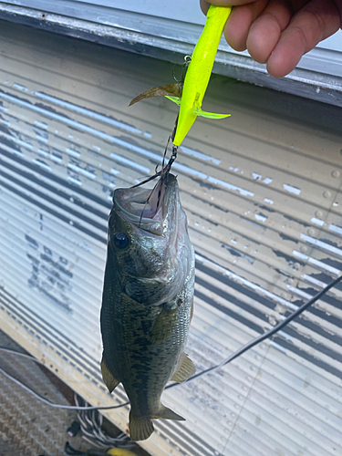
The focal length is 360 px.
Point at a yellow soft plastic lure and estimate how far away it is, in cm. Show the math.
Pixel: (201, 74)
Edges: (179, 145), (219, 6)
Size in pixels = √((219 − 179)² + (145 − 6)²) = 145 px
Physical size ≈ 13.0 cm
Depth = focal length × physical size ÷ size in pixels = 360 × 13.0 ÷ 145 = 32.3 cm
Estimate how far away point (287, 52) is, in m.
0.37
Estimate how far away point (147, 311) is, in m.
0.47
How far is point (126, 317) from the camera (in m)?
0.48
